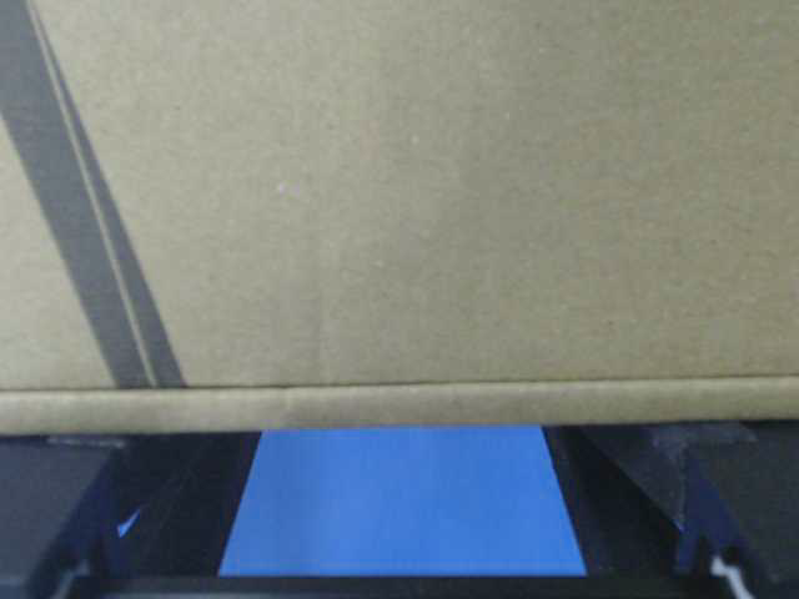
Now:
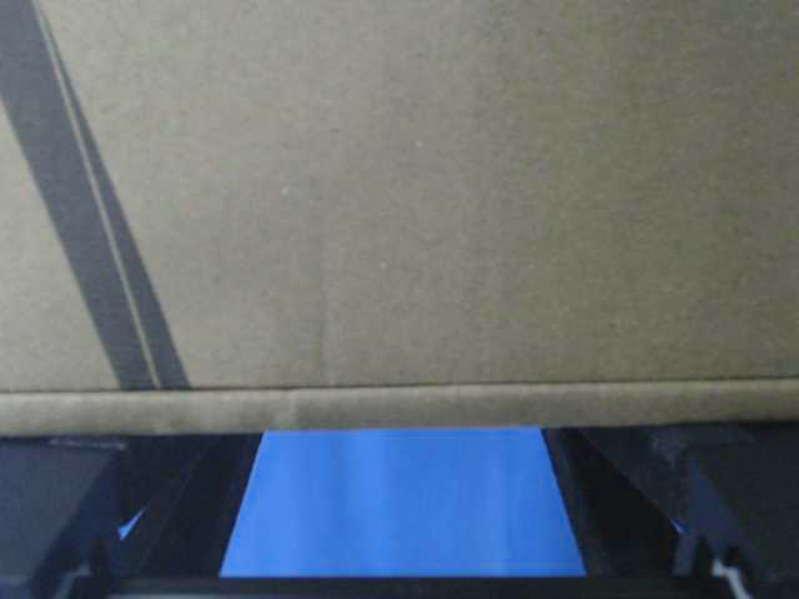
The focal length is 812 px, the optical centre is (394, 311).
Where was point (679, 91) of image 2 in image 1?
moved
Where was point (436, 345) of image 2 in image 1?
moved
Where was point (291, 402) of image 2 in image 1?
moved
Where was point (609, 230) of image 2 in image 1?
moved
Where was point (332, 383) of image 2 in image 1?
moved
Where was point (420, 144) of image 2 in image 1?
moved
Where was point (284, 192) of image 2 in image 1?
moved
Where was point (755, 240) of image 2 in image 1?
moved
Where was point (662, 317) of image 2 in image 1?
moved
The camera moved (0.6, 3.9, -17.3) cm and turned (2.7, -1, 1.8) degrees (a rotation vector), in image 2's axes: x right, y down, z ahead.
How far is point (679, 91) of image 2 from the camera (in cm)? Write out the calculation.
In image 1: it moved, so can't triangulate
Depth ~ 7.8 cm
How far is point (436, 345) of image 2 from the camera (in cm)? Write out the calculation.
In image 1: it moved, so can't triangulate
Depth ~ 9.0 cm
